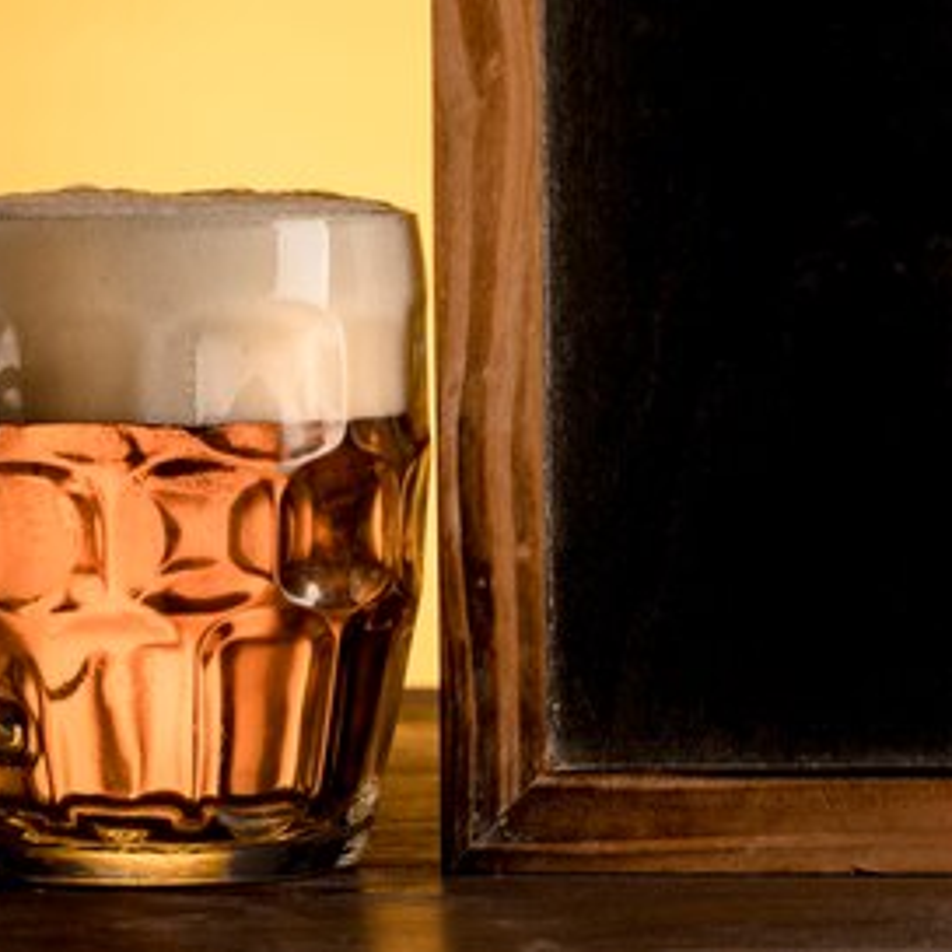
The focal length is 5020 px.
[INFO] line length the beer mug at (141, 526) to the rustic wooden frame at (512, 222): 93 millimetres
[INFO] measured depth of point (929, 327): 974 millimetres
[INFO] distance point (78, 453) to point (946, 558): 169 millimetres
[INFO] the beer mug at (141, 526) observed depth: 955 millimetres
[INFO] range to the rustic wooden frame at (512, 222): 975 millimetres
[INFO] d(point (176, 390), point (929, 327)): 146 millimetres
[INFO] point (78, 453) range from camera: 959 millimetres
